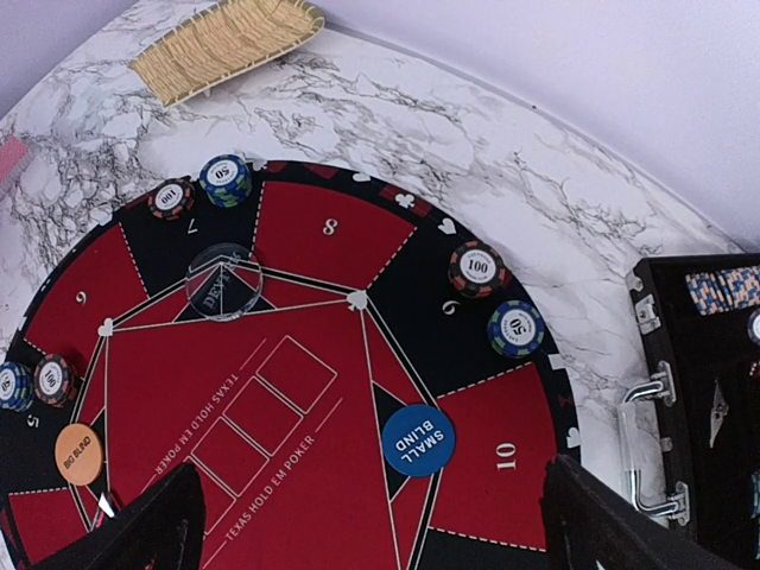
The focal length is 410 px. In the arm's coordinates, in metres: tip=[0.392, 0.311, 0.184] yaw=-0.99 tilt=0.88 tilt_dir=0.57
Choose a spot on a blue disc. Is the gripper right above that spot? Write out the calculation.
Blue disc: pixel (418, 434)
Where the gripper would land: (367, 470)
Gap right in the picture ≈ 0.033 m
Gap up in the picture ≈ 0.024 m
Picture right, in the arm's axes = (cos(yaw), sin(yaw)) = (cos(-0.99), sin(-0.99)) = (0.549, -0.836)
Picture up, in the arm's axes = (-sin(yaw), cos(yaw)) = (0.836, 0.549)
Move = gap right × picture right + gap up × picture up = 0.033 × (0.549, -0.836) + 0.024 × (0.836, 0.549) = (0.038, -0.014) m
Goal = tip + move = (0.392, 0.311) + (0.038, -0.014) = (0.430, 0.297) m
Length of the move = √(0.038² + (-0.014)²) = 0.040 m
Lined up (within 0.02 m)? 0.040 ≥ 0.02, so no
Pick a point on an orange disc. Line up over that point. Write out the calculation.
Orange disc: pixel (77, 445)
Where the gripper would land: (367, 470)
Gap right in the picture ≈ -0.220 m
Gap up in the picture ≈ -0.003 m
Picture right, in the arm's axes = (cos(yaw), sin(yaw)) = (cos(-0.99), sin(-0.99)) = (0.549, -0.836)
Picture up, in the arm's axes = (-sin(yaw), cos(yaw)) = (0.836, 0.549)
Move = gap right × picture right + gap up × picture up = -0.220 × (0.549, -0.836) + (-0.003) × (0.836, 0.549) = (-0.123, 0.182) m
Goal = tip + move = (0.392, 0.311) + (-0.123, 0.182) = (0.269, 0.493) m
Length of the move = √((-0.123)² + 0.182²) = 0.220 m
Lined up already (within 0.02 m)? 0.220 ≥ 0.02, so no
